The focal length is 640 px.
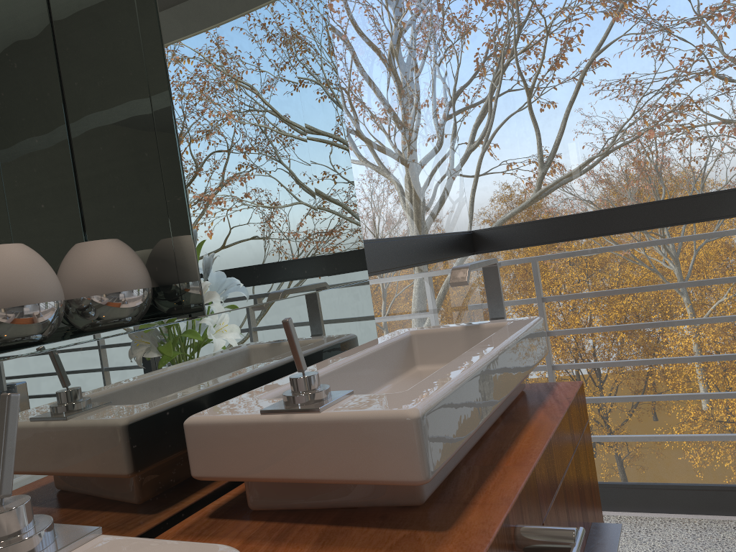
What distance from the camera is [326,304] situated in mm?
1361

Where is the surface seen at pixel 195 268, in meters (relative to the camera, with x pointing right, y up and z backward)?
(-0.27, 0.00, -0.99)

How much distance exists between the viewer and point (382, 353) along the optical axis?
1301mm

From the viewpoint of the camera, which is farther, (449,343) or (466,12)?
(466,12)

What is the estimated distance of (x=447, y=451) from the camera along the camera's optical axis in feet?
2.54

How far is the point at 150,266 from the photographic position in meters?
1.04

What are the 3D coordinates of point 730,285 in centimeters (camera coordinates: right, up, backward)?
(1780, -79, -3128)

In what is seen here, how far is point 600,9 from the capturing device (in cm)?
425

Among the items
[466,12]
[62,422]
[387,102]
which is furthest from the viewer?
[466,12]

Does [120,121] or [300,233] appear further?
[300,233]

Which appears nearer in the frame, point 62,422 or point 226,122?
point 62,422

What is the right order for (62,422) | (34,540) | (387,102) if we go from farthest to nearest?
(387,102), (62,422), (34,540)

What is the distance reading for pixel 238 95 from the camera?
114 centimetres

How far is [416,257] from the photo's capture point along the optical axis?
191 centimetres

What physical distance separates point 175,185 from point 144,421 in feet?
1.19

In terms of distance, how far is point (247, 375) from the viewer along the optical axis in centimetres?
109

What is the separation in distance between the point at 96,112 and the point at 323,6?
0.69 m

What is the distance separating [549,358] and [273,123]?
18.4 feet

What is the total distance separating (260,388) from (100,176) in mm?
446

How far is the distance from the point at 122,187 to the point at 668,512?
211 cm

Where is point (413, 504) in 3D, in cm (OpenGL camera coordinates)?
(6, -30, -82)

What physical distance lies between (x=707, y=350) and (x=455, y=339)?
113ft

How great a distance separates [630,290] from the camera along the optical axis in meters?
6.12
